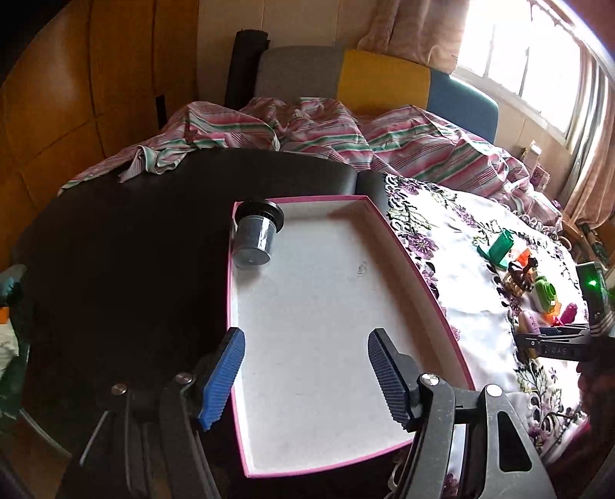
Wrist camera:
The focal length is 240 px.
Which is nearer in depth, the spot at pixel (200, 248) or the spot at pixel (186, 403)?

spot at pixel (186, 403)

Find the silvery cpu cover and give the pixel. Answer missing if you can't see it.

missing

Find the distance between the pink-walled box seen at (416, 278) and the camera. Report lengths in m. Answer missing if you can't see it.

0.232

